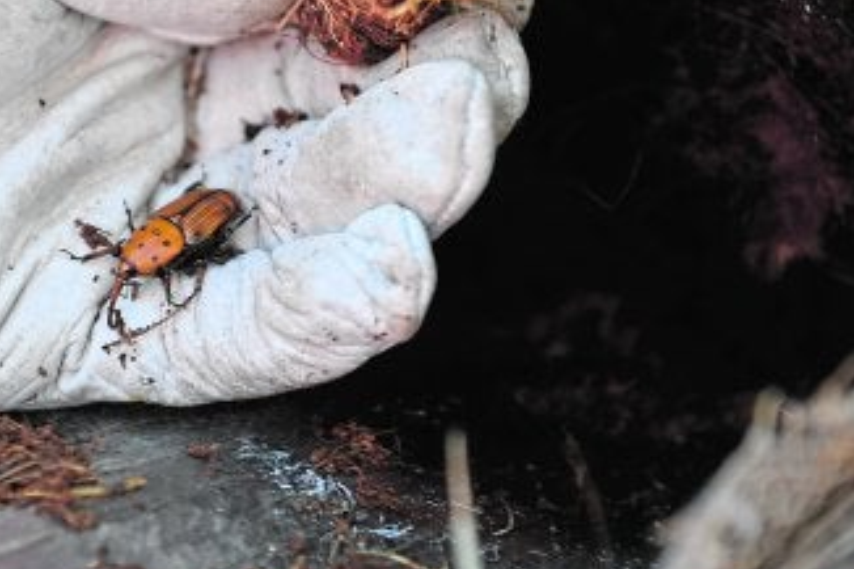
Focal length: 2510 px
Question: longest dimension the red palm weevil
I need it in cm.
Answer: 3.5 centimetres.

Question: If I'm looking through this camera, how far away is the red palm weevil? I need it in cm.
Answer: 51.2 centimetres.

